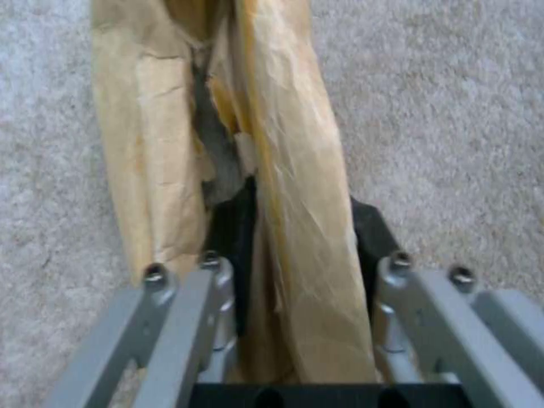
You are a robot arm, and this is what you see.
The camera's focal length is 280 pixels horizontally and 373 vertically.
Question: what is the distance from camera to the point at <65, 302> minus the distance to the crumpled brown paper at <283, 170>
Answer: About 2.5 cm further away.

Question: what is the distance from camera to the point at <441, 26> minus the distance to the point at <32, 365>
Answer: About 6.5 cm further away.

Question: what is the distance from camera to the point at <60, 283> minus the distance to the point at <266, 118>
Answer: About 2.6 cm further away.

